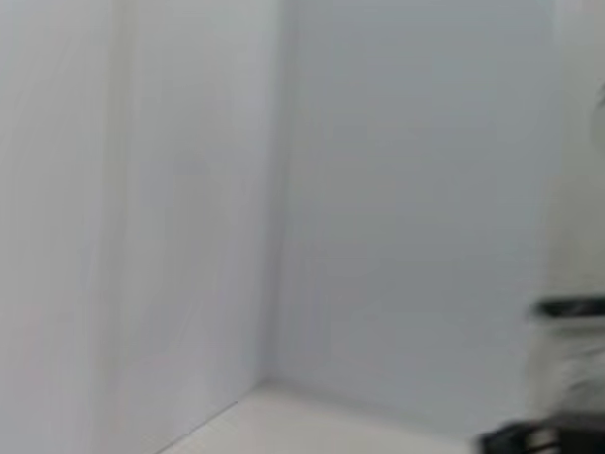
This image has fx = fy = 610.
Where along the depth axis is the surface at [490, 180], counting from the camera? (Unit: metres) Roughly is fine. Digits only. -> 0.82
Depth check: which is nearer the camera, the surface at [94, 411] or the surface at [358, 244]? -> surface at [94, 411]
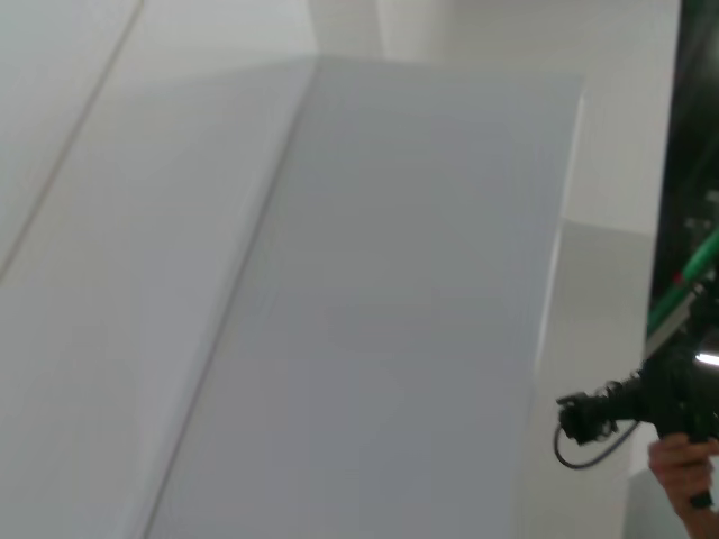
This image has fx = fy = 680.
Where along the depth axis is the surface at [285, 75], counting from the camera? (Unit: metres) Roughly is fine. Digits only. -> 0.89
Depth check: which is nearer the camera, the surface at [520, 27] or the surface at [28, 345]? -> surface at [28, 345]
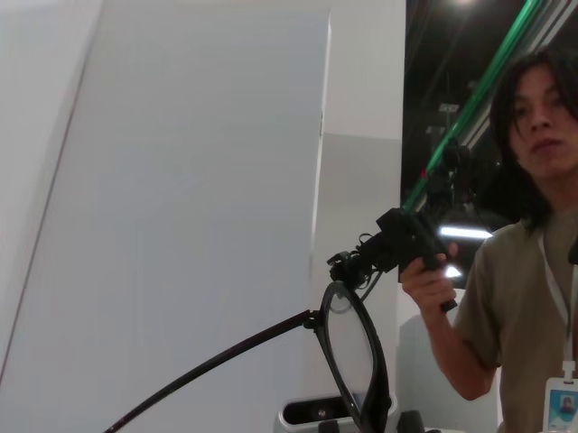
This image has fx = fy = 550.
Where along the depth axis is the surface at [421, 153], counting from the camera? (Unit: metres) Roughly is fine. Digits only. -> 4.55
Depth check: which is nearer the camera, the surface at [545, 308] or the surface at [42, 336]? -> surface at [42, 336]
